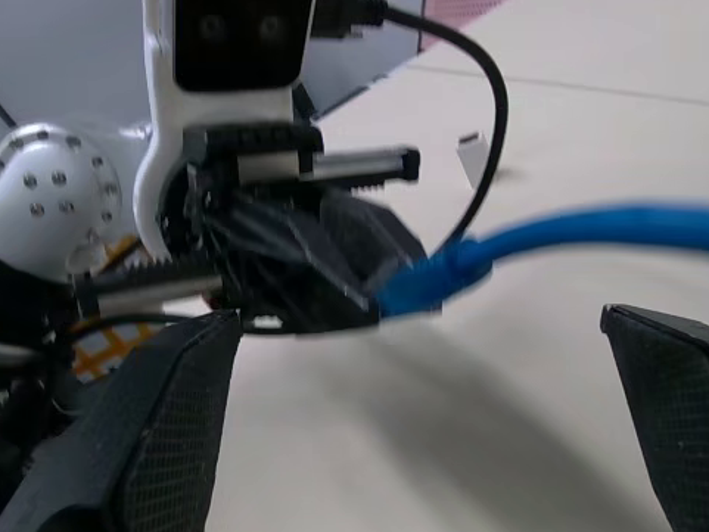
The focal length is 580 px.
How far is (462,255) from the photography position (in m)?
0.104

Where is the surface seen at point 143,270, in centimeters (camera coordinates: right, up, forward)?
(-6.1, -0.2, 17.2)

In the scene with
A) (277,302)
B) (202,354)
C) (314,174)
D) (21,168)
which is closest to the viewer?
(202,354)

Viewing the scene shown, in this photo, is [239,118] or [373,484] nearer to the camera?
[239,118]

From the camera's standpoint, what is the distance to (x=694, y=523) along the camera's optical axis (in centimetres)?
7.3

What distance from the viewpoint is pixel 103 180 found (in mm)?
248

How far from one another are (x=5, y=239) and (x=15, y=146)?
0.131 feet

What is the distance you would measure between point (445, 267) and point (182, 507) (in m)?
0.059

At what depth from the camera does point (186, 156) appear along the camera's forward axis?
18.5 cm

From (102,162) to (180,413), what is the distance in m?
0.206

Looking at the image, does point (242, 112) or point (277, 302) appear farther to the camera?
point (242, 112)

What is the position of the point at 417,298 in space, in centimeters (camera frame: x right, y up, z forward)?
(1.3, -0.6, 11.2)

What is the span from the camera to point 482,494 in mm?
222

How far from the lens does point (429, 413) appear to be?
0.266 metres

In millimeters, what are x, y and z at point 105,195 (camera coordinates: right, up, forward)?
(-105, 30, 250)

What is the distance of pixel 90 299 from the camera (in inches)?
6.52

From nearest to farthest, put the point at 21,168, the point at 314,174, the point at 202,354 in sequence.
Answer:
the point at 202,354, the point at 314,174, the point at 21,168

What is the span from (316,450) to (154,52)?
19.0 cm

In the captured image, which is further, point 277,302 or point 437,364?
point 437,364

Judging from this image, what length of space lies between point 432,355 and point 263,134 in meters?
0.164

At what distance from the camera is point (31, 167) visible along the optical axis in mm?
244

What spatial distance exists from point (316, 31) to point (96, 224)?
0.432 feet

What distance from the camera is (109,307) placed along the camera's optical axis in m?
0.168
